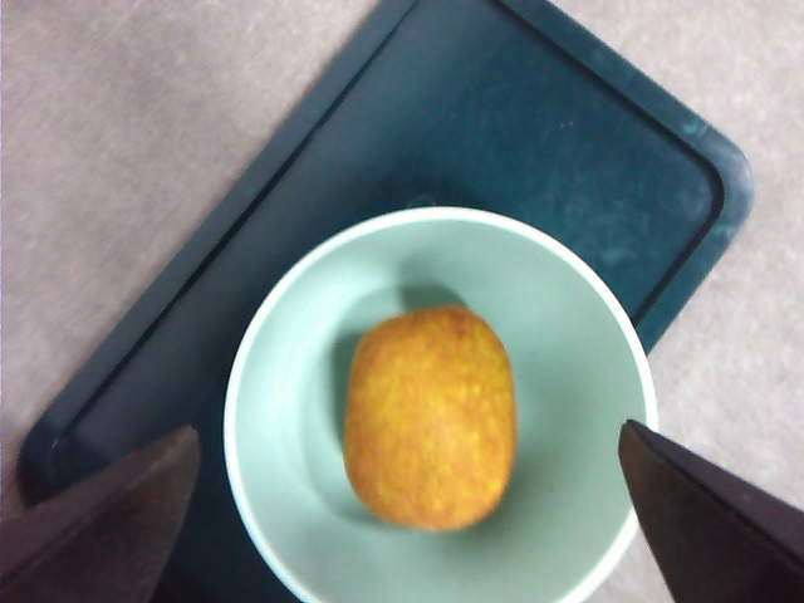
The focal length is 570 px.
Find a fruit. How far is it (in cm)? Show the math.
Location: (431, 420)
Endpoints: (430, 308), (430, 529)
Apparent size = 529 - 308 = 221 px
Real size ≈ 6.9 cm
Depth = focal length × real size / apparent size = 570 × 6.9 / 221 = 17.8 cm
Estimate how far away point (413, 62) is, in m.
0.230
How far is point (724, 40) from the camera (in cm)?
23.4
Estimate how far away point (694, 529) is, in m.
0.094
